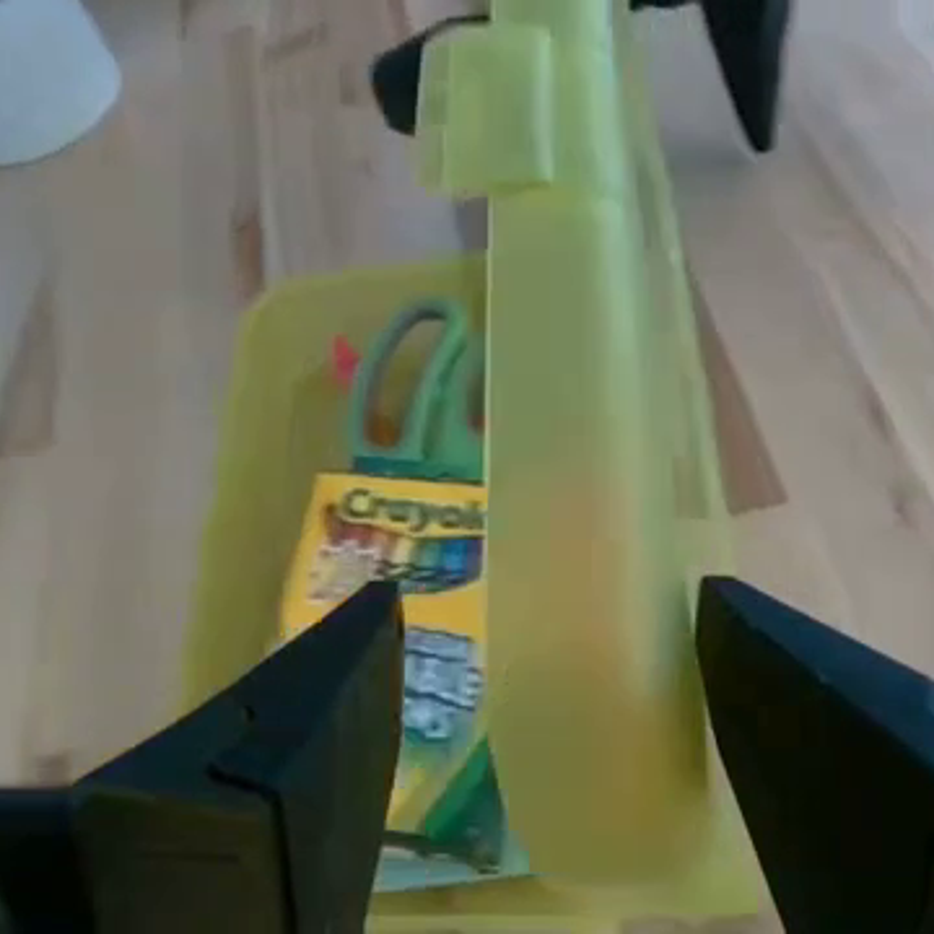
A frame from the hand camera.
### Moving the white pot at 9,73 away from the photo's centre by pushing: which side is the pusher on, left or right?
Right.

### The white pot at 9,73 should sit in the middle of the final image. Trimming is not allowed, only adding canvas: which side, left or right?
Left.

